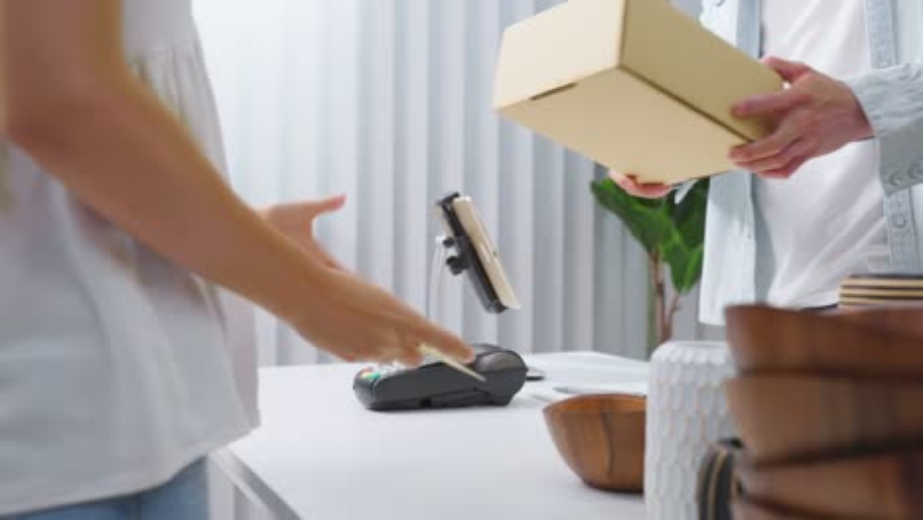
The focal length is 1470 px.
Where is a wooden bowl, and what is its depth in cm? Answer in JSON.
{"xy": [602, 440], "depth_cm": 155.5}
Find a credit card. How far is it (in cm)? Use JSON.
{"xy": [450, 361], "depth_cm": 147.0}
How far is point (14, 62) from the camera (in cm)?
112.9
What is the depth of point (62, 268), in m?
1.200
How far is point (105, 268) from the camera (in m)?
1.205
